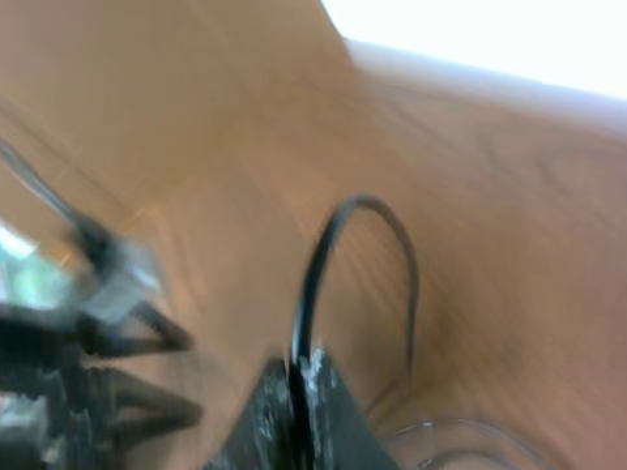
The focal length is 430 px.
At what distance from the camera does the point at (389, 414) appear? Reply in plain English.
Relative to the camera, the point at (389, 414) sits at a depth of 39.6 centimetres.
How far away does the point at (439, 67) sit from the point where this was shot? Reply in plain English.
The point at (439, 67) appears at a camera distance of 68.6 centimetres.
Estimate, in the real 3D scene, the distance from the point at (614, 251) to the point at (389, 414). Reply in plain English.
The segment joining the point at (614, 251) and the point at (389, 414) has a length of 24.5 centimetres.
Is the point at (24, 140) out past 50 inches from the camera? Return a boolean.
False
